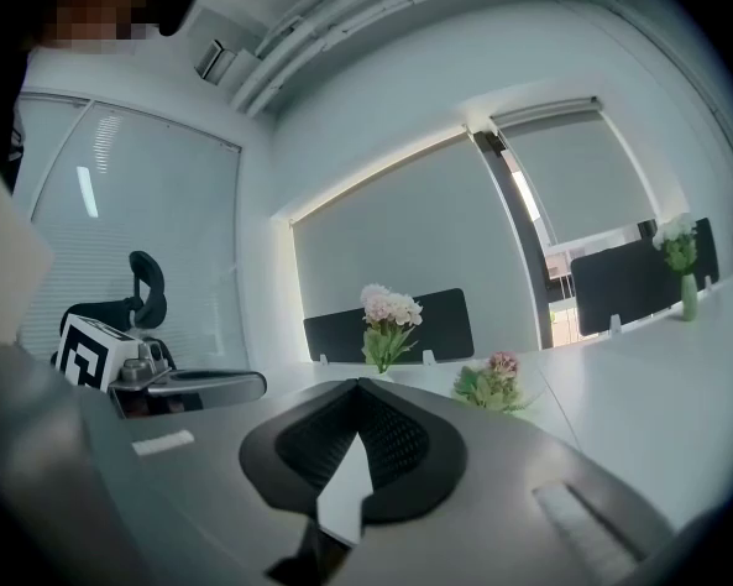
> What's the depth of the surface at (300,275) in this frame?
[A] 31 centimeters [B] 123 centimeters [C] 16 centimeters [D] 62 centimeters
B
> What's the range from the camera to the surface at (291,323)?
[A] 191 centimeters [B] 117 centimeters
B
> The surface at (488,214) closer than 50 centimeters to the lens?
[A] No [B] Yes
A
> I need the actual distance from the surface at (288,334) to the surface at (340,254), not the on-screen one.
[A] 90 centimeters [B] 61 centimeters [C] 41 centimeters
B
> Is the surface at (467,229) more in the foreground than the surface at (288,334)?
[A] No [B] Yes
B
